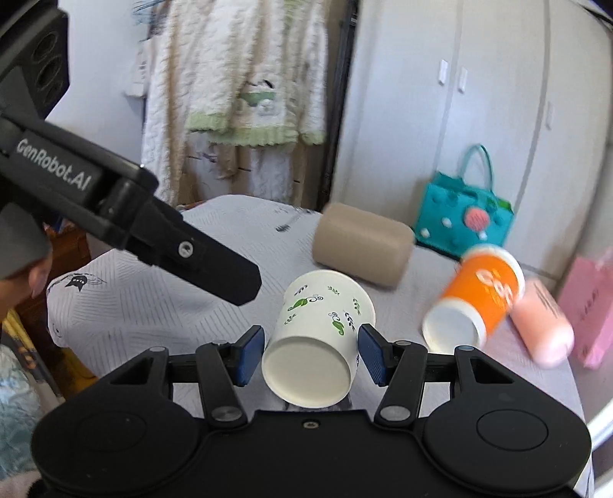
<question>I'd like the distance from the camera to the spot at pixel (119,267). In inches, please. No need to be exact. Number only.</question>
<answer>11</answer>
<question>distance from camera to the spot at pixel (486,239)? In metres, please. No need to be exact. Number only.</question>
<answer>0.73</answer>
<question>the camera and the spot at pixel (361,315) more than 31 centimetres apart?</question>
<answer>No.</answer>
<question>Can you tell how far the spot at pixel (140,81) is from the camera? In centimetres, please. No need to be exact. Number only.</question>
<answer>88</answer>
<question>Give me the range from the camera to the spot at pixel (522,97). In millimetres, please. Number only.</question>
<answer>626</answer>
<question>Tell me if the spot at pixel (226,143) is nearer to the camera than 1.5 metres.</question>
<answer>Yes.</answer>
